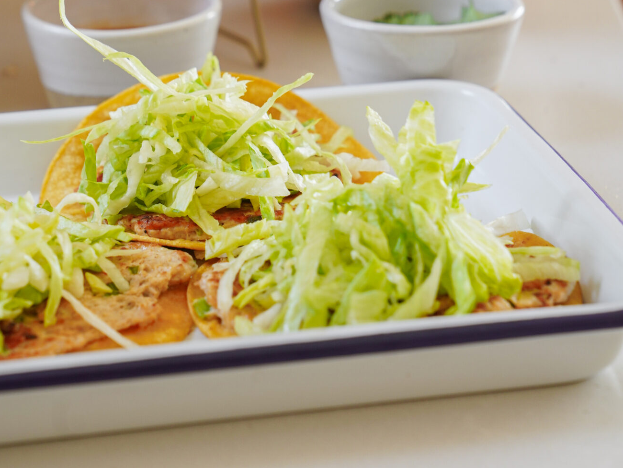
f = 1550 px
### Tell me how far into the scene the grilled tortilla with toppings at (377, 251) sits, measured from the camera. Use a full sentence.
Along the camera's viewing axis, the grilled tortilla with toppings at (377, 251) is 57.9 cm out.

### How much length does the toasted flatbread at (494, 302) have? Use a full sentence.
Measured end to end, the toasted flatbread at (494, 302) is approximately 14.8 cm.

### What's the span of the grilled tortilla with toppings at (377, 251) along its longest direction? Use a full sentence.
Judging from the image, the grilled tortilla with toppings at (377, 251) is about 14.4 cm long.

